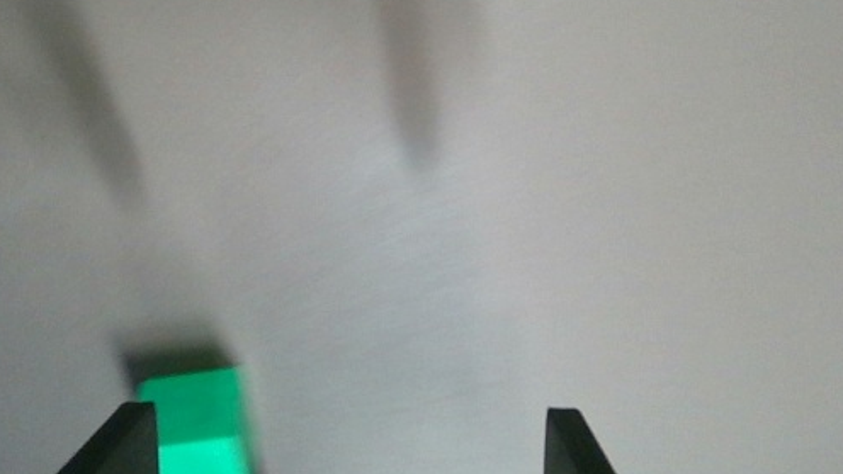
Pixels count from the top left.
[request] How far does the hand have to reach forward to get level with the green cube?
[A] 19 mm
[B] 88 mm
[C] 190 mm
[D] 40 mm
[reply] D
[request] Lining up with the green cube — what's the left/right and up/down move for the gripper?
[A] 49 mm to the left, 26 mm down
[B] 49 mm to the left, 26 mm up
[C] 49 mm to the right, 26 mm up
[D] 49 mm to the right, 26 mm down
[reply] A
